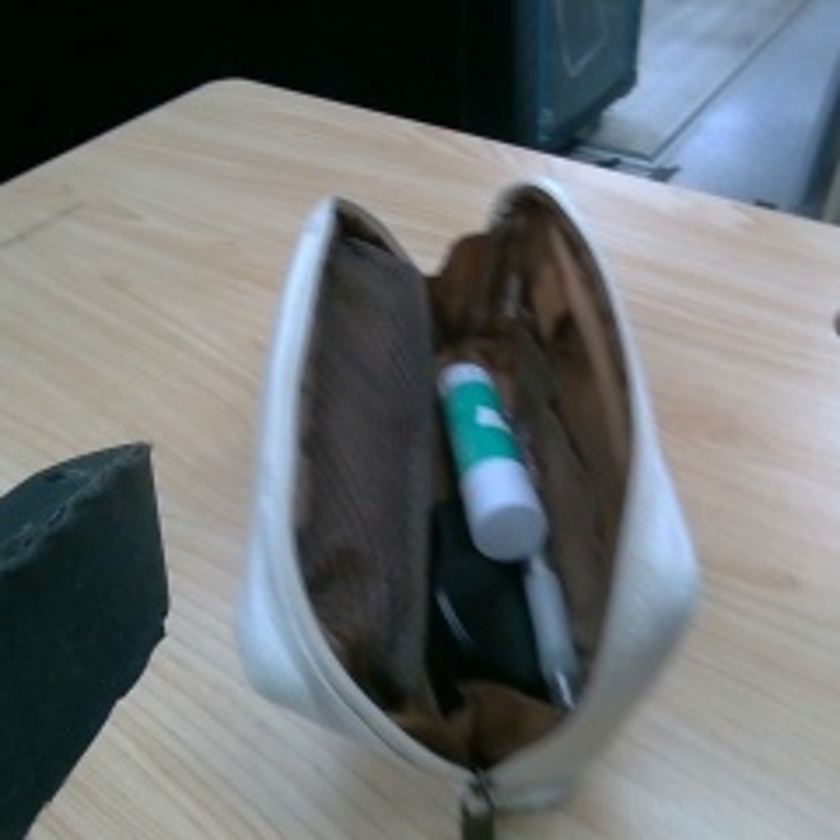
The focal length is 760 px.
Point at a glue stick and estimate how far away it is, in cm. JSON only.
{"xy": [502, 502], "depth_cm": 23.6}
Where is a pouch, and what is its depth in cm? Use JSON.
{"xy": [330, 621], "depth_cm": 18.5}
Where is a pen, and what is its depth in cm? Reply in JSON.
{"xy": [540, 586], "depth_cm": 24.5}
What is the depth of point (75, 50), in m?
1.053
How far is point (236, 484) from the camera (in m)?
0.321
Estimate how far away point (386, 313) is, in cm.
27.2
